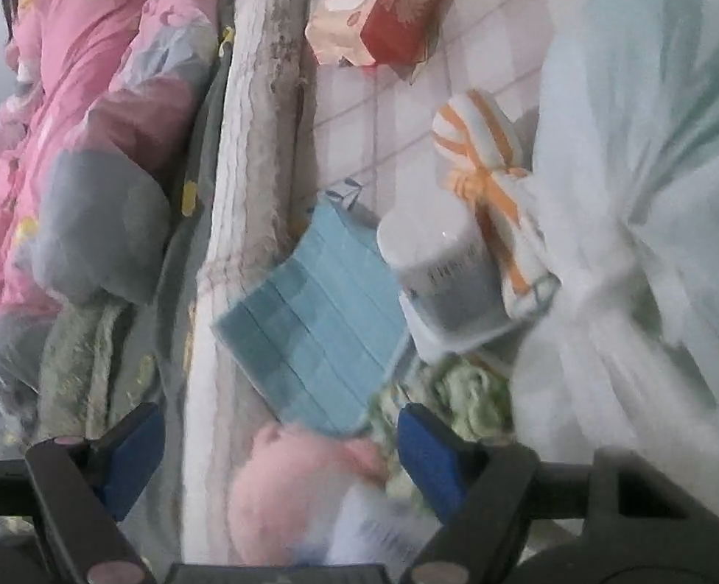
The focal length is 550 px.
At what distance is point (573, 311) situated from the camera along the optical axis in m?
0.15

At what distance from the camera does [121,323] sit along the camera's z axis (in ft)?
2.22

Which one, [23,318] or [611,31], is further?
[23,318]

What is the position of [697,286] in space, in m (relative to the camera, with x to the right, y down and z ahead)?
(0.079, -0.002, 0.110)

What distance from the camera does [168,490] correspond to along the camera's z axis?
40.2 cm

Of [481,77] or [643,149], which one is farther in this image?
[481,77]

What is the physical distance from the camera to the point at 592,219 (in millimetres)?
152

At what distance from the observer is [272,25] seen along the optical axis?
559 millimetres

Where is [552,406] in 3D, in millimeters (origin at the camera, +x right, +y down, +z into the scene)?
(62, 36, 166)

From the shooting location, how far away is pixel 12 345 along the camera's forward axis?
0.84m

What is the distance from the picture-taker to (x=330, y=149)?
1.491ft

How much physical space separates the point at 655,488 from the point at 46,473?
0.325 feet

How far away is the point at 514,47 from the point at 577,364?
25.3 centimetres

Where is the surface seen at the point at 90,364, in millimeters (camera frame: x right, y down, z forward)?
(-354, 96, 660)

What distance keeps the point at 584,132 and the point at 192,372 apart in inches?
13.03

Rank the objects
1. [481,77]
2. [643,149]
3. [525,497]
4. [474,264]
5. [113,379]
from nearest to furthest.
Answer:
1. [525,497]
2. [643,149]
3. [474,264]
4. [481,77]
5. [113,379]

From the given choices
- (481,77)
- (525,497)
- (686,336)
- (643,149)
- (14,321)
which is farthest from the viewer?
(14,321)

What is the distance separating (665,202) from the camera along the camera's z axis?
12.2cm

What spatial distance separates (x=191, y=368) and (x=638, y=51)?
362 mm

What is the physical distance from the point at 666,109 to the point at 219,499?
347 millimetres

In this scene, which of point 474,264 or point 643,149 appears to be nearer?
point 643,149

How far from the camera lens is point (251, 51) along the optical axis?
1.764 ft

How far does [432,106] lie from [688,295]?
0.961 ft
